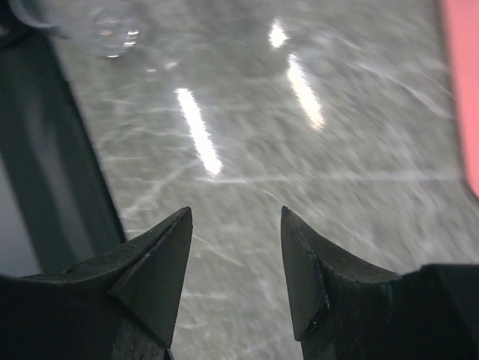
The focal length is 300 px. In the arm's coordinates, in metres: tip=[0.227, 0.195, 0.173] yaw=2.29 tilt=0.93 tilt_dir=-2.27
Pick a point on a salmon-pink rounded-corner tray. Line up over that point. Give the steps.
Salmon-pink rounded-corner tray: at (459, 13)
Where the gripper would land: (272, 201)
Gap right in the image: about 0.176 m
Gap up in the image: about 0.178 m
Image right, in the arm's axes = (cos(yaw), sin(yaw)) = (cos(2.29), sin(2.29)) = (-0.659, 0.752)
Image up, in the arm's axes = (-sin(yaw), cos(yaw)) = (-0.752, -0.659)
Move = gap right * image right + gap up * image up = 0.176 * (-0.659, 0.752) + 0.178 * (-0.752, -0.659) = (-0.250, 0.015) m
Target = tip + move = (0.227, 0.195) + (-0.250, 0.015) = (-0.023, 0.210) m
Distance to move = sqrt((-0.250)^2 + 0.015^2) = 0.250 m
Lined up before moving (within 0.02 m)? 0.250 >= 0.02, so no
